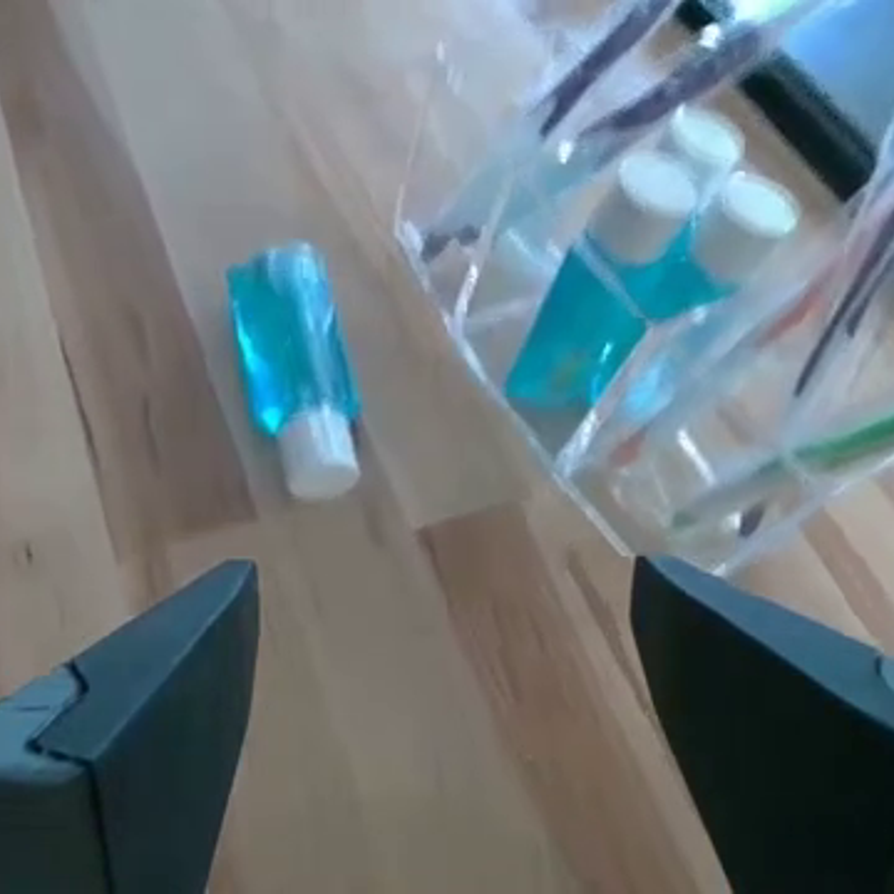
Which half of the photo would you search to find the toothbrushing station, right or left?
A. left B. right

B

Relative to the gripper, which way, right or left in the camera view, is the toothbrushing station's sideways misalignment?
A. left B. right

B

